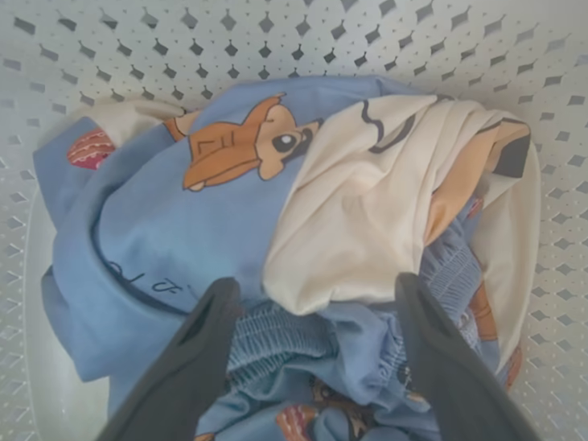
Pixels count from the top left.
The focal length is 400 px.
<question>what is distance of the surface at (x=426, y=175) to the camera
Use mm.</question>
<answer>118 mm</answer>
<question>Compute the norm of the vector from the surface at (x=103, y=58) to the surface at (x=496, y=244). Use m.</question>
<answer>0.162 m</answer>
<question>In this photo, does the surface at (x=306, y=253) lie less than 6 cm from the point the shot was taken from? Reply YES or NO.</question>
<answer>NO</answer>
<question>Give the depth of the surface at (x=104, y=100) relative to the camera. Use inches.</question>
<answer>6.2 in</answer>
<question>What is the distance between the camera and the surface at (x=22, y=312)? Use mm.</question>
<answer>162 mm</answer>
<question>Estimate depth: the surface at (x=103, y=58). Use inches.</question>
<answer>5.3 in</answer>
